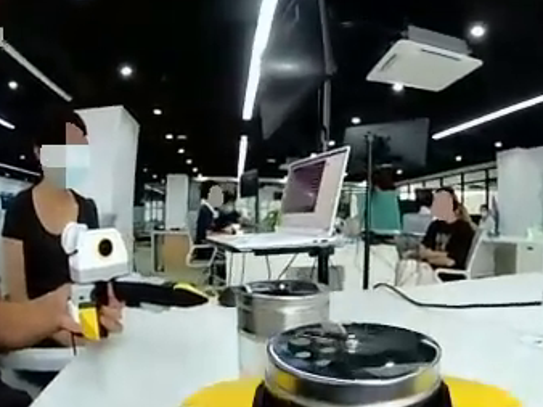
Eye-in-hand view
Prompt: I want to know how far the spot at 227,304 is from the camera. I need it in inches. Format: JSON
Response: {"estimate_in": 24.4}

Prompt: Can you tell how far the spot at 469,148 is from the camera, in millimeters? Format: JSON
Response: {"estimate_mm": 4889}

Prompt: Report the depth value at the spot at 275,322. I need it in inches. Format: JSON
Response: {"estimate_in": 6.7}

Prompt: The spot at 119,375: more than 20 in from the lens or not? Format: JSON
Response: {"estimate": false}

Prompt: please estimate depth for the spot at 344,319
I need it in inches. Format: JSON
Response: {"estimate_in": 20.6}

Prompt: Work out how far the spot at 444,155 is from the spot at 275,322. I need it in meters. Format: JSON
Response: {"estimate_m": 5.686}

